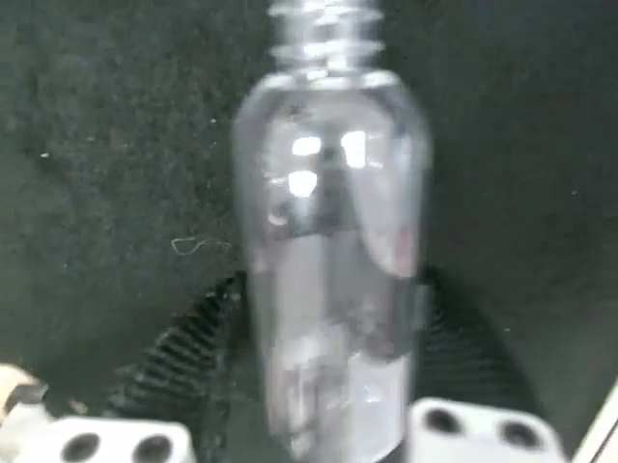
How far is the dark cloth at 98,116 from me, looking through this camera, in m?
0.122 m
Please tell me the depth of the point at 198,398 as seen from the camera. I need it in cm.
8.9 cm
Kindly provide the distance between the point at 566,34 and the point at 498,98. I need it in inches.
0.9 in
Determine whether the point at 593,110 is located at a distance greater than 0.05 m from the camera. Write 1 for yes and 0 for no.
1
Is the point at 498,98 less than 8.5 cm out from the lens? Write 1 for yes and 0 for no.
0
